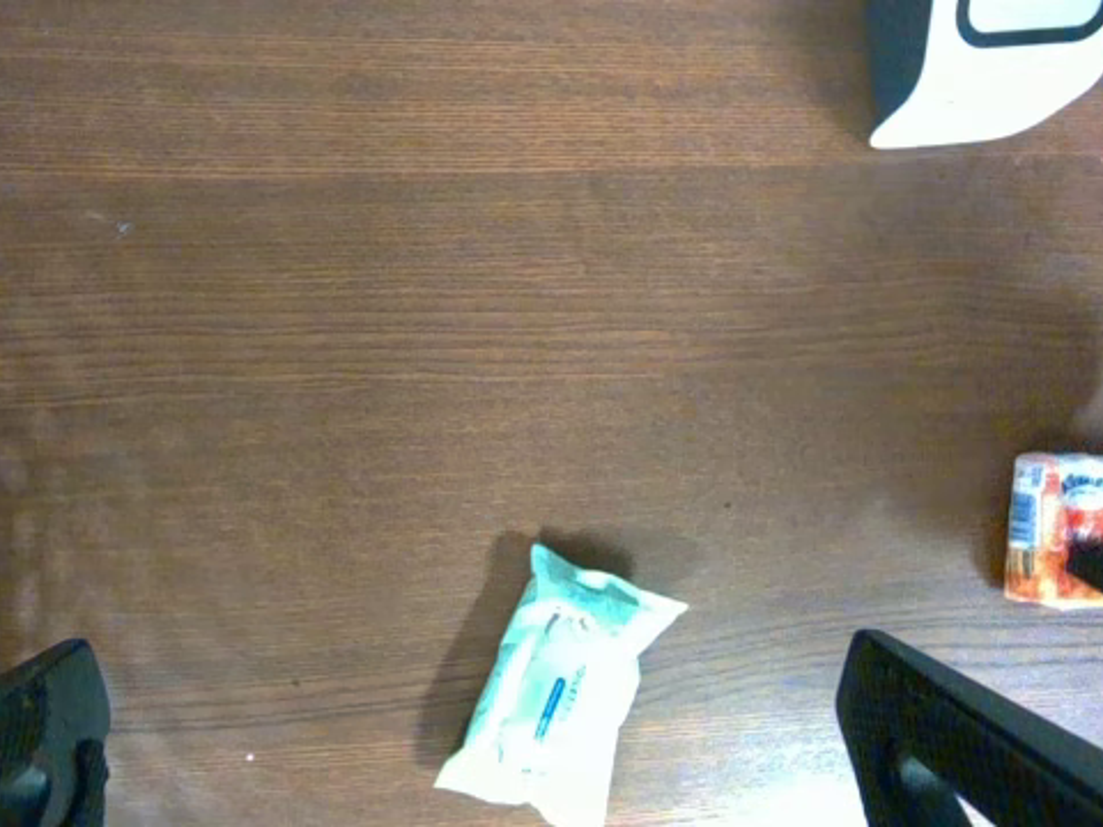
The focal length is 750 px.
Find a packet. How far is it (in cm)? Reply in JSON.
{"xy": [534, 759], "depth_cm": 34.7}
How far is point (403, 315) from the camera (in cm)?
36.9
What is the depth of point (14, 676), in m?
0.079
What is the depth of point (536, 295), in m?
0.375
